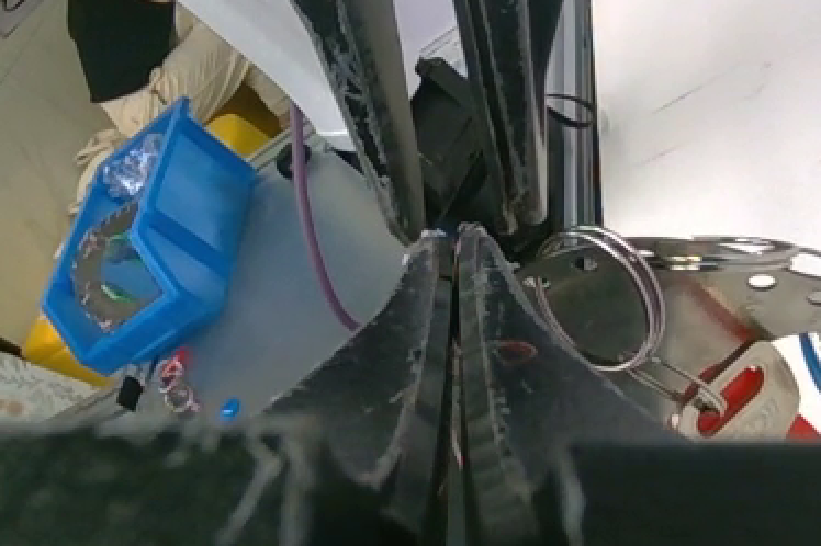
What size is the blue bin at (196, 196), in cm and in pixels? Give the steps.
True span ≈ 25.7 cm
Edges: (100, 372), (207, 132)
Span in the image = √((207 - 100)² + (372 - 132)²) = 263 px
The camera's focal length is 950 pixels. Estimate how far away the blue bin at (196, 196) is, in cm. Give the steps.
Depth = focal length · true span / span in the image = 950 · 25.7 / 263 = 92.8 cm
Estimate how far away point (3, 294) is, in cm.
268.8
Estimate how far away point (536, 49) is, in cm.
15.9
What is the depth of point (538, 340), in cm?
9.8
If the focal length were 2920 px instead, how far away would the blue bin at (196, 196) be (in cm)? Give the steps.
Depth = focal length · true span / span in the image = 2920 · 25.7 / 263 = 285.3 cm
